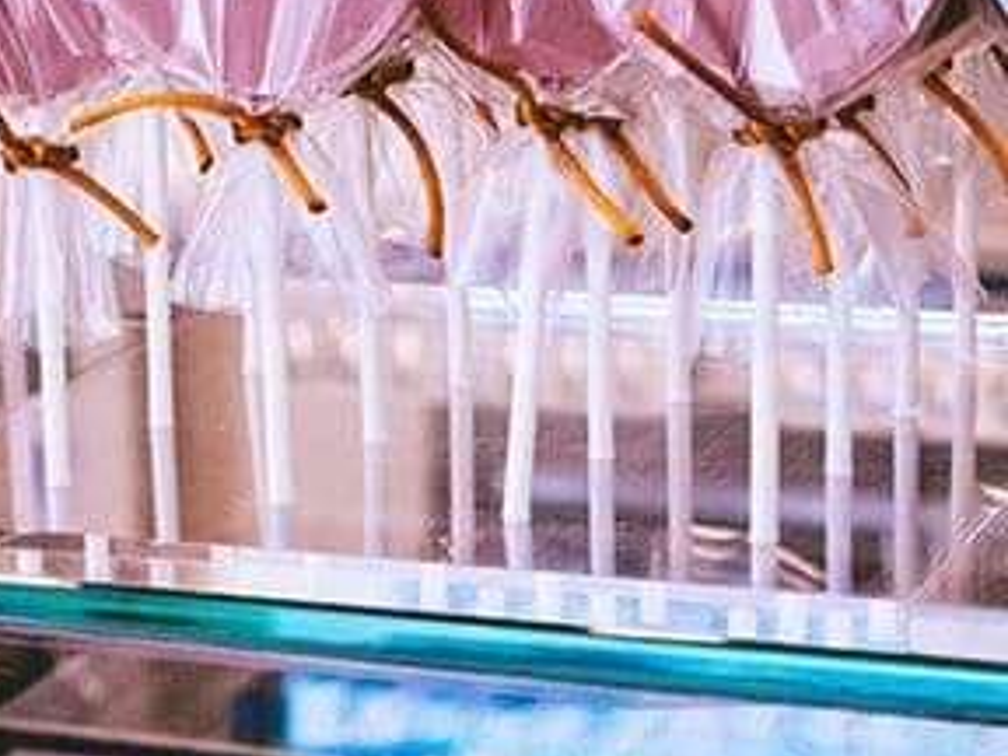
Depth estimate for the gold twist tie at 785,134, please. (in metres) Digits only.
0.946

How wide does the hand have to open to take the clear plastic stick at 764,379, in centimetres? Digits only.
0.4

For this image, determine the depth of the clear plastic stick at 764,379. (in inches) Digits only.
37.6

